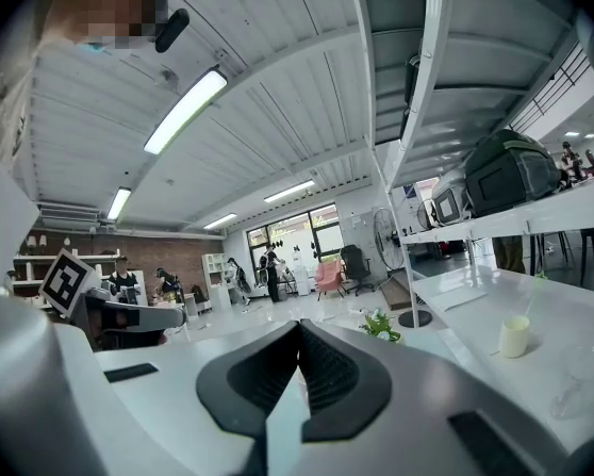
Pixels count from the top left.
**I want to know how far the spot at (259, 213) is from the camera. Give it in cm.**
Maybe 491 centimetres.

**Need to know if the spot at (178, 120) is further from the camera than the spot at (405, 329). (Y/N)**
N

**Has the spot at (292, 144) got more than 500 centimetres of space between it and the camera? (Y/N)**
N

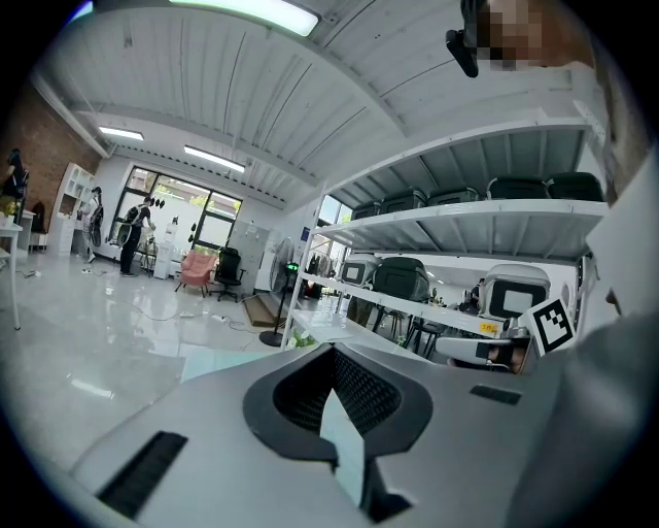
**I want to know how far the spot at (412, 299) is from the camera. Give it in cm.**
Maybe 79 centimetres.

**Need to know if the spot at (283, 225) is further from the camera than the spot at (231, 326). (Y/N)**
Y

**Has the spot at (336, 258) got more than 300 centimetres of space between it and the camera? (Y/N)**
Y

